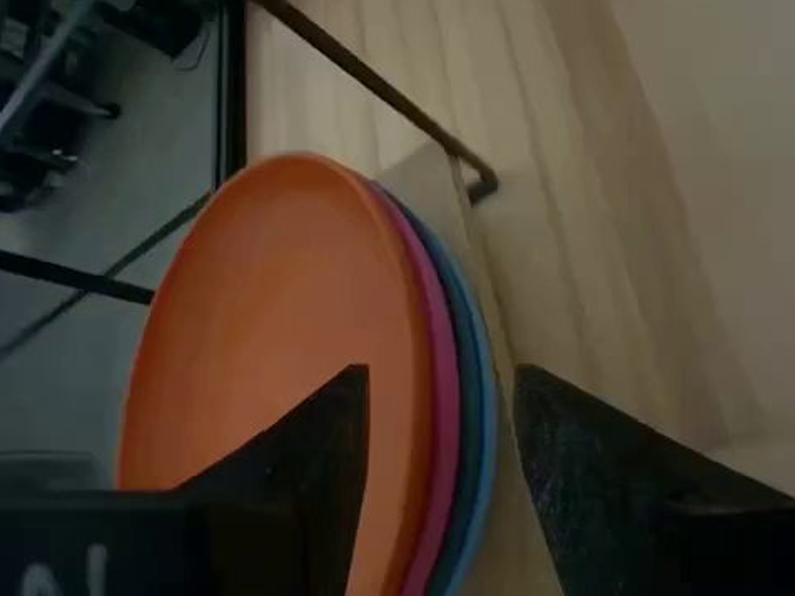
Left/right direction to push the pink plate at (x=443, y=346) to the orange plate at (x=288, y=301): left.
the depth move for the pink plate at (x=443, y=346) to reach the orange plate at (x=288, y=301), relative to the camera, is farther
